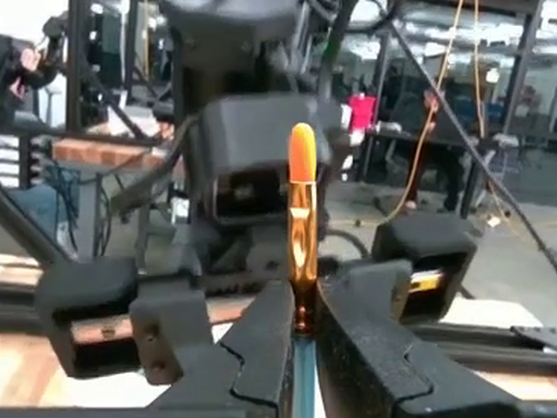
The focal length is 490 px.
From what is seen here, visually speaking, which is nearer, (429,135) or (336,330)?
(336,330)

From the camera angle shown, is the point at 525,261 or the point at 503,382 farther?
the point at 525,261

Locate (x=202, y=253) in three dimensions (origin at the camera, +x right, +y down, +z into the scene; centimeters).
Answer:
(-3.5, 2.0, 22.1)

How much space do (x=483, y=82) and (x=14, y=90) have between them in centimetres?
401.3

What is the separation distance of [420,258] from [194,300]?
0.320ft

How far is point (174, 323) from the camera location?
0.614ft

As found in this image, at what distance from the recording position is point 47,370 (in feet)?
1.388

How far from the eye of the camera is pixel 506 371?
0.530 m

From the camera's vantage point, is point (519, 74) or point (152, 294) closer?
point (152, 294)

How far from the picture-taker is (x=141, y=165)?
57.16 inches

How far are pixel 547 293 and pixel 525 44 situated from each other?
2330 mm

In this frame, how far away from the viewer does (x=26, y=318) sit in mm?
471

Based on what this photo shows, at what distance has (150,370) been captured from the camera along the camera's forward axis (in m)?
0.201

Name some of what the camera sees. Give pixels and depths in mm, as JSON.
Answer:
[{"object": "paint brush", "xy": [301, 211], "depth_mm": 105}]

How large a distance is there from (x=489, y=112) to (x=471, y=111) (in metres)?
0.172

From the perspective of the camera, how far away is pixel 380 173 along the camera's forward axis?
14.647ft

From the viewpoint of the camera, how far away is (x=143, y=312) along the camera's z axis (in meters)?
0.185

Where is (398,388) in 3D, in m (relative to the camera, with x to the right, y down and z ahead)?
(0.016, 0.024, 0.065)
